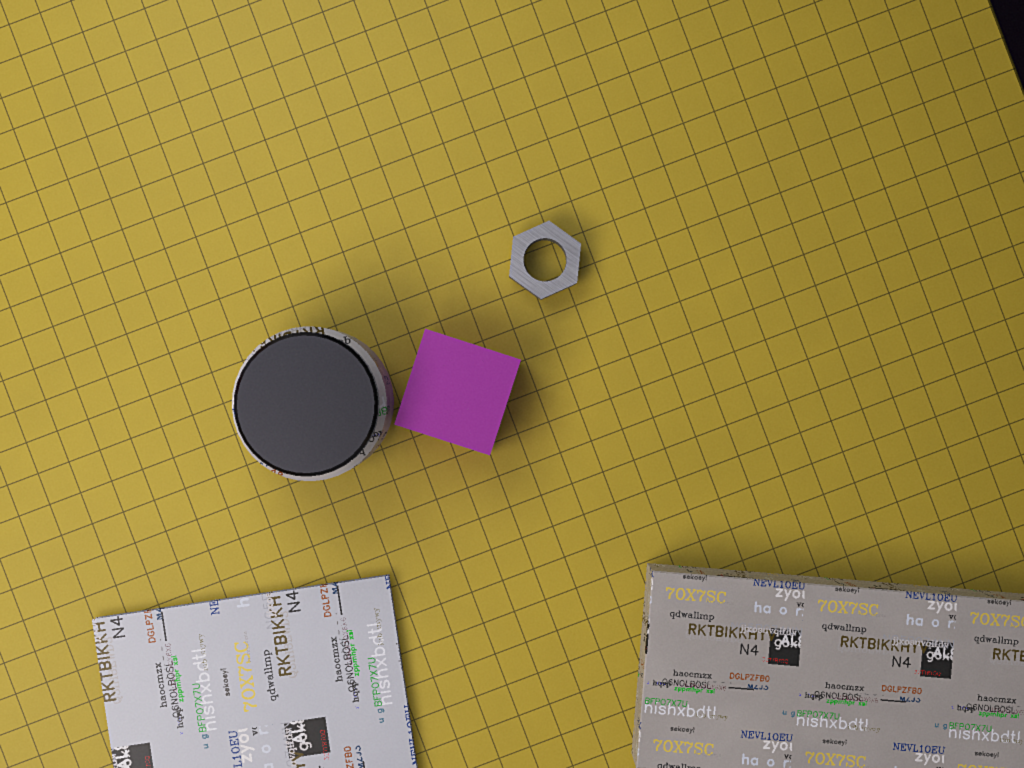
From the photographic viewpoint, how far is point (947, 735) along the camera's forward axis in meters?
1.15

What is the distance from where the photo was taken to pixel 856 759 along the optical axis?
1151mm

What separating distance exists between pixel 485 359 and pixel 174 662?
251 mm

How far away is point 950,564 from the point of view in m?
1.20

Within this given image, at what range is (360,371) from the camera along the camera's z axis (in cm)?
110.3

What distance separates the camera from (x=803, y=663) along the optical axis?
1.15 meters

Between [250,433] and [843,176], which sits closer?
[250,433]

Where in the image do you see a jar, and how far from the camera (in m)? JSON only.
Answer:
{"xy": [312, 403], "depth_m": 1.103}

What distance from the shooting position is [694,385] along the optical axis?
119.8 centimetres

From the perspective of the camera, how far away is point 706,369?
1.20 meters

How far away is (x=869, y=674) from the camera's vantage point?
115.1 centimetres

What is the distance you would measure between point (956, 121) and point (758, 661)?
32.9cm

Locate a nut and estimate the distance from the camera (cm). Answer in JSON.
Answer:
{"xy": [559, 239], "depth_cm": 117.7}

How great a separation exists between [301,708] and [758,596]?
0.27 m

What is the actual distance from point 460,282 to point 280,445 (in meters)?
0.16

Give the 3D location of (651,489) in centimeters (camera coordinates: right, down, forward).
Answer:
(8.0, 6.0, 119.8)

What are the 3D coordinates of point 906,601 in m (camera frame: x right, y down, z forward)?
(0.217, 0.120, 1.151)

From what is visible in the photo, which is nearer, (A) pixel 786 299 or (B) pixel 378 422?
(B) pixel 378 422

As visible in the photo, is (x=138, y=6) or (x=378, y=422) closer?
(x=378, y=422)
